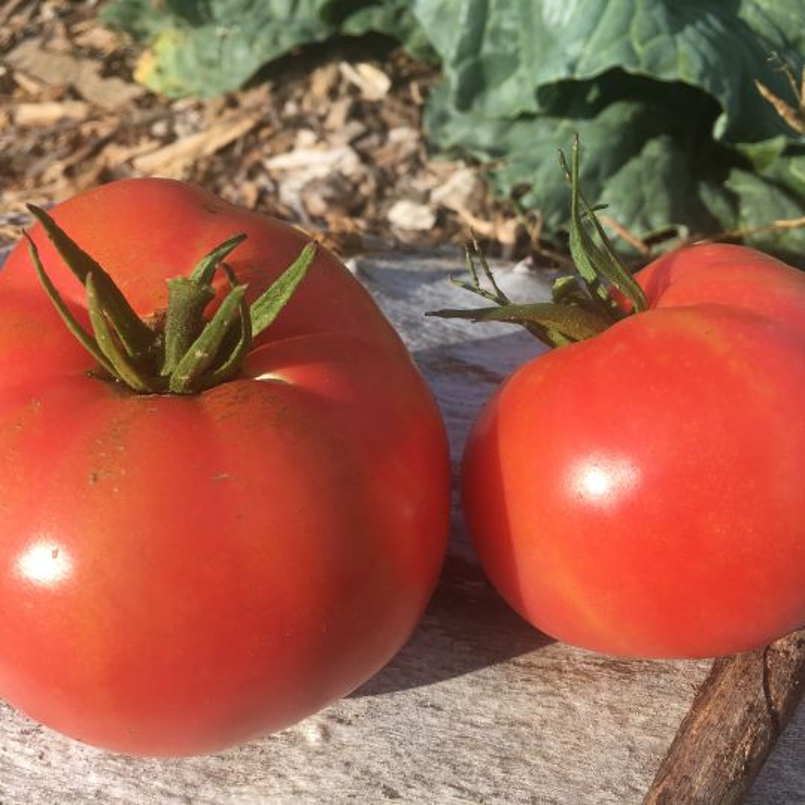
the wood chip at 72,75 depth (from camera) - 63.5 cm.
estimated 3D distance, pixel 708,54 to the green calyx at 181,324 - 23.0 cm.
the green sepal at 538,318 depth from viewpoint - 33.2 cm.
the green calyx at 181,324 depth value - 31.0 cm.
